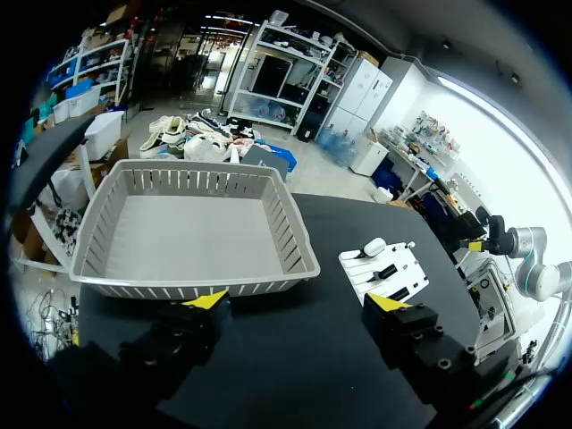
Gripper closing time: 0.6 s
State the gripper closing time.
0.6 s
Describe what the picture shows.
A gripper with yellow tips is over a dark table holding an empty light grey basket and a flat white object, in a cluttered workshop-like room with shelves and a robot arm.
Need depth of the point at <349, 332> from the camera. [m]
0.276 metres.
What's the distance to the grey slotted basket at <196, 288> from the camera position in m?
0.171 metres.
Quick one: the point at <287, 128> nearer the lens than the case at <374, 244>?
No.
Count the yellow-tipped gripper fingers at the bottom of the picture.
Two
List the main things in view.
A slotted basket, a white tray-like object with small items on it, a dark table, gripper fingers, a pile of shoes, shelves, a white cabinet and a robot arm.
